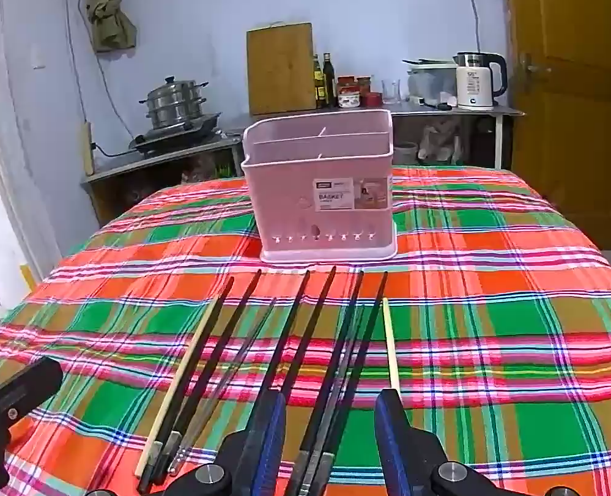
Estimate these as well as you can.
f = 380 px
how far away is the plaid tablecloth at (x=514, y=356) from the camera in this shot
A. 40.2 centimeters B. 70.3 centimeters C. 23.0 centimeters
C. 23.0 centimeters
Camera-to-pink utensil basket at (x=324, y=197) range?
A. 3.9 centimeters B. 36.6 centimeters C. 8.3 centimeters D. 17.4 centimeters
B. 36.6 centimeters
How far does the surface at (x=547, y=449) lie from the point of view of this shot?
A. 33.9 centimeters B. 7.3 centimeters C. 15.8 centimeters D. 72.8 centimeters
C. 15.8 centimeters
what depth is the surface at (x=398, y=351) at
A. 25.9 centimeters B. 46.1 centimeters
A. 25.9 centimeters
